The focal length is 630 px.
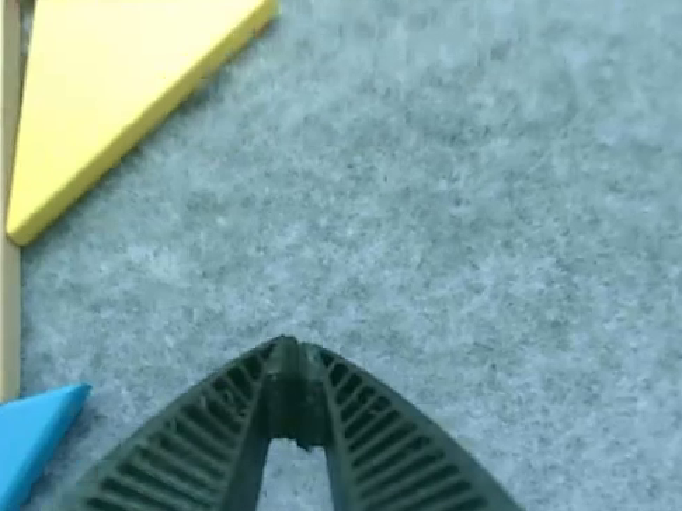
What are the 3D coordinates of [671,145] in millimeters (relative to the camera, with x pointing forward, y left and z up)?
(165, -86, 29)

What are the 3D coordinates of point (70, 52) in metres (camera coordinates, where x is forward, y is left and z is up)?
(0.171, 0.074, 0.055)

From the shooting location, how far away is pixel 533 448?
0.506 feet

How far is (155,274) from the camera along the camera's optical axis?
0.546ft

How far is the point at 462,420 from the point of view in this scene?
0.512 feet

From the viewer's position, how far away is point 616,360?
0.517ft

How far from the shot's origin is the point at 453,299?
0.16 metres

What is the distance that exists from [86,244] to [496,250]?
0.11 m

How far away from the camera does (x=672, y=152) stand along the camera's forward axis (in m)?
0.17

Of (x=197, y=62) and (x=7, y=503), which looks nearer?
(x=7, y=503)

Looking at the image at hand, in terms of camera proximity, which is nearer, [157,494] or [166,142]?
[157,494]

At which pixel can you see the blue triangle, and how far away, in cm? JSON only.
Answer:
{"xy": [4, 451], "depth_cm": 15.0}

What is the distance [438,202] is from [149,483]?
0.342 feet

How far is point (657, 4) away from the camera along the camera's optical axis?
0.569 ft

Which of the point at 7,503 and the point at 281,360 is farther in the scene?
the point at 7,503

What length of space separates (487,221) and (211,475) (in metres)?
0.10

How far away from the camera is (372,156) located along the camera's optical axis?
16.9cm

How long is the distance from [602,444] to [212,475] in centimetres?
10.4
